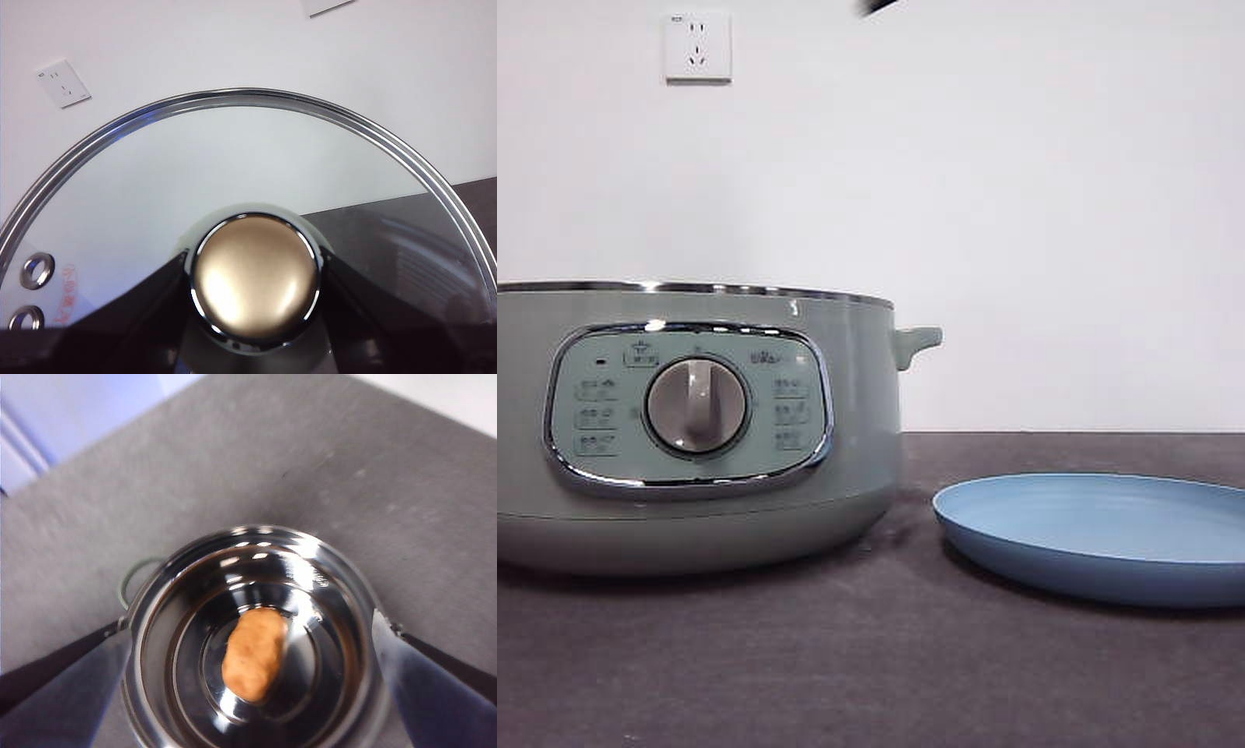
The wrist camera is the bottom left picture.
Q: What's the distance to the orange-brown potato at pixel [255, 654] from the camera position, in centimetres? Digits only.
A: 33.3
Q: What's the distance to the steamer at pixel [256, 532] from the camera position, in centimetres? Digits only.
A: 35.5
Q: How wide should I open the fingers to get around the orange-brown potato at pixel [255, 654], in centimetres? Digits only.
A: 5.6
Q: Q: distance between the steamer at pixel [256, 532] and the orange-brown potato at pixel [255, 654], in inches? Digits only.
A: 4.7
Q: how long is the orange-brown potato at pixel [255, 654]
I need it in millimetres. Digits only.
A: 93
